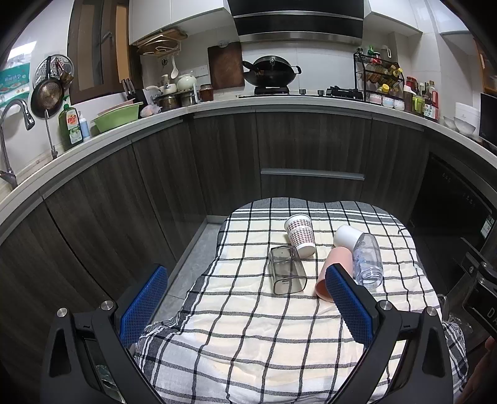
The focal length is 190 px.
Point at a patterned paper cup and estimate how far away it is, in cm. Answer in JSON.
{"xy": [297, 225], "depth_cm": 45.2}
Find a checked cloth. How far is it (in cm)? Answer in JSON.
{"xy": [237, 342], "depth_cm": 28.2}
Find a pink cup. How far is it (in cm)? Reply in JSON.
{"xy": [339, 254], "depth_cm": 35.9}
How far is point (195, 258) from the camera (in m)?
1.104
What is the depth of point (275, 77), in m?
0.892
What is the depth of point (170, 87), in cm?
119.8
